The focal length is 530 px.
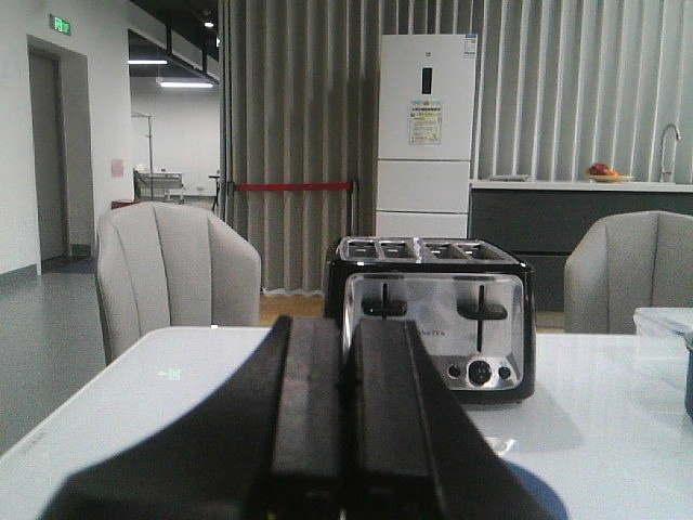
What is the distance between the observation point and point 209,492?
62 mm

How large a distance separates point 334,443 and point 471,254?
68.1cm

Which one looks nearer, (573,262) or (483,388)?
(483,388)

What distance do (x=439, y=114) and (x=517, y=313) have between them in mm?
2789

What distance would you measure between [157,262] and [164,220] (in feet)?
0.423

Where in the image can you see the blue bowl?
(541, 493)

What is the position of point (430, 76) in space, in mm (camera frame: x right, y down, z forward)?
(507, -972, 3250)

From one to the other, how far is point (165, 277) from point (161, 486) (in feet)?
5.348

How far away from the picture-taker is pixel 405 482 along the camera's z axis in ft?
0.231

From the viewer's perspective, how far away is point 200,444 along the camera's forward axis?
0.238 ft

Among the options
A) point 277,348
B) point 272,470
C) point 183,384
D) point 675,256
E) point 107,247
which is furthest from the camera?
point 675,256

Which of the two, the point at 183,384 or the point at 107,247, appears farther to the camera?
the point at 107,247

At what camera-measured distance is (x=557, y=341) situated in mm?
891

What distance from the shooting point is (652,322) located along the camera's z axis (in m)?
0.763

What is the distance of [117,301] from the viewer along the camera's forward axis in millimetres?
1435

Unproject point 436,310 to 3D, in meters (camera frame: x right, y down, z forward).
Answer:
(0.106, 0.088, 0.628)

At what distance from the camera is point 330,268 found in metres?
0.640

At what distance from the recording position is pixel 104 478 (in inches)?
2.51
